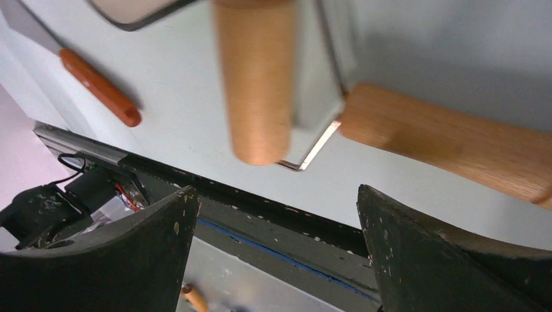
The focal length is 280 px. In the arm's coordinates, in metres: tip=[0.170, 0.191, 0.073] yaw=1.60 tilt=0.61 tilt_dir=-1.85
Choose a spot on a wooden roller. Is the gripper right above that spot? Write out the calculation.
Wooden roller: at (256, 22)
Where the gripper would land: (323, 138)
Error right in the image ≈ -0.023 m
Error up in the image ≈ 0.076 m
Image right, in the arm's axes = (cos(yaw), sin(yaw)) = (cos(1.60), sin(1.60)) = (-0.029, 1.000)
Image up, in the arm's axes = (-sin(yaw), cos(yaw)) = (-1.000, -0.029)
Move = error right * image right + error up * image up = -0.023 * (-0.029, 1.000) + 0.076 * (-1.000, -0.029) = (-0.075, -0.025) m
Target = tip + move = (0.170, 0.191) + (-0.075, -0.025) = (0.095, 0.166) m
Length of the move = sqrt((-0.075)^2 + (-0.025)^2) = 0.079 m
Lined up (within 0.02 m)? 0.079 >= 0.02, so no
